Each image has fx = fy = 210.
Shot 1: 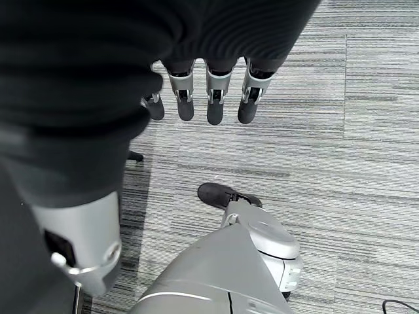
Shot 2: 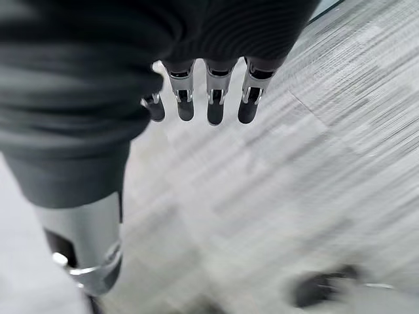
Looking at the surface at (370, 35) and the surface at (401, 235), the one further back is the surface at (370, 35).
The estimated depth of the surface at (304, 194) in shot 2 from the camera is 0.589 m.
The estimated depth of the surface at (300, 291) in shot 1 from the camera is 0.546 m.
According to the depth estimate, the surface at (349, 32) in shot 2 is 0.651 m from the camera.
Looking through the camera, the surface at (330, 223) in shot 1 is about 0.549 m away.
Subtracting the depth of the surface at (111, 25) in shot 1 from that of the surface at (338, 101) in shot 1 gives 0.523 m.
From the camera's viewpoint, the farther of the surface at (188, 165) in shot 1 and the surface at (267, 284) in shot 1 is the surface at (188, 165) in shot 1.
